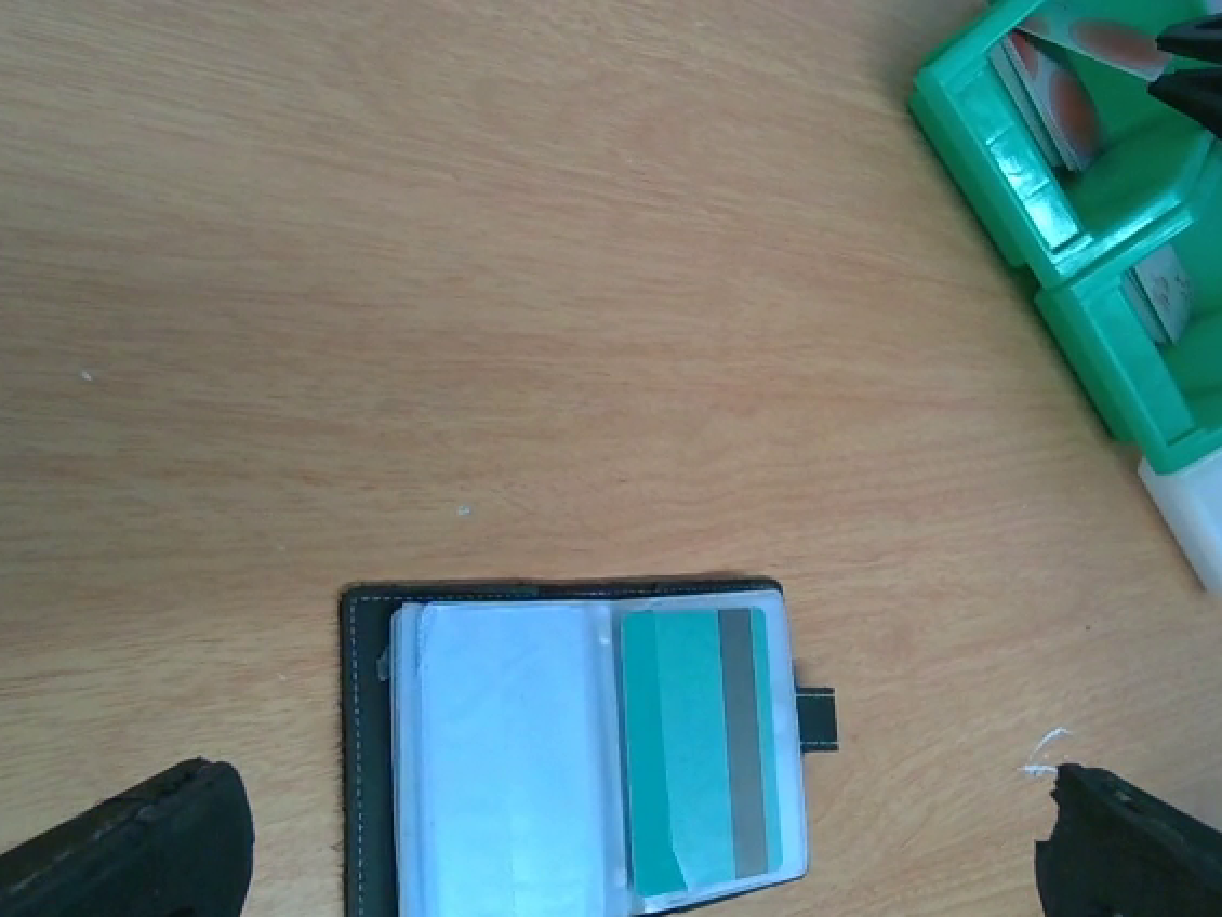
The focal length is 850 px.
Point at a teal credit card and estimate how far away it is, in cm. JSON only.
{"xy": [695, 665], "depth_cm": 27.1}
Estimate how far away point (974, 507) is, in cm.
38.8
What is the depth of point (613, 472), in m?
0.28
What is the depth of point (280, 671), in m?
0.21
